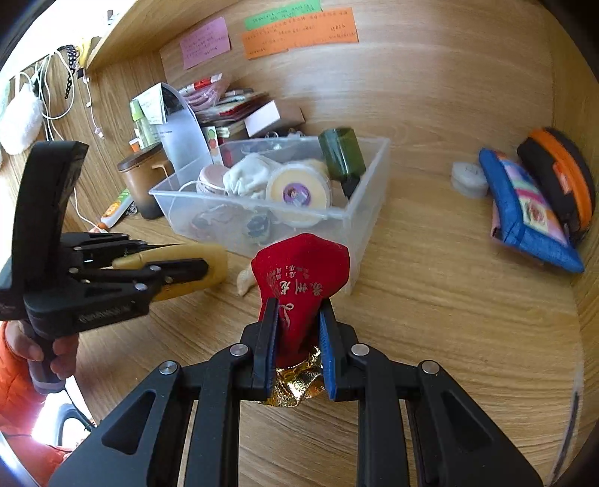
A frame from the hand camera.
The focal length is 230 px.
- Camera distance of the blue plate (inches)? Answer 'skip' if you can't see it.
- skip
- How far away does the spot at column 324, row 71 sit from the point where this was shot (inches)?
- 11.2 inches.
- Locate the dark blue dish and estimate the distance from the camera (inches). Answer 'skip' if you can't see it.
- skip
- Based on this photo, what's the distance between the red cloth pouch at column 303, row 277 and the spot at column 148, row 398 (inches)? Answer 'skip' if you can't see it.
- 3.3 inches.
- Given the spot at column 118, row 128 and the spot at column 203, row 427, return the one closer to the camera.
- The spot at column 203, row 427.
